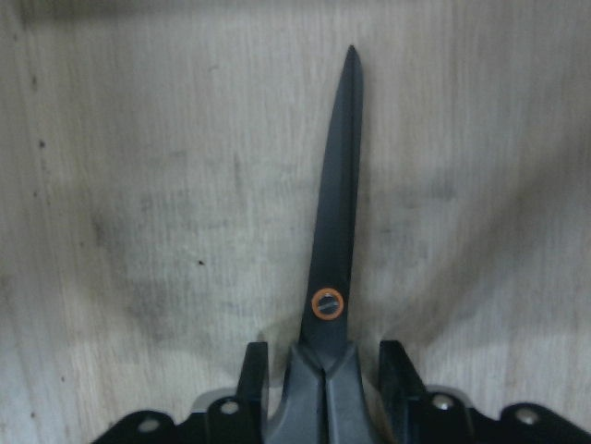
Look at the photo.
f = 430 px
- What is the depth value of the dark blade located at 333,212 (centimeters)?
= 13.4
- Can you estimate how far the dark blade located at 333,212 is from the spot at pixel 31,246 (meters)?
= 0.095
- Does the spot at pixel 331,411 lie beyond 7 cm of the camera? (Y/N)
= Y
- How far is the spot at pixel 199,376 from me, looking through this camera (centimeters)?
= 15.1
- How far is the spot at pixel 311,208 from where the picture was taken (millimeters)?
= 140
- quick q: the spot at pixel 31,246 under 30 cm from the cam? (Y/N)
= Y
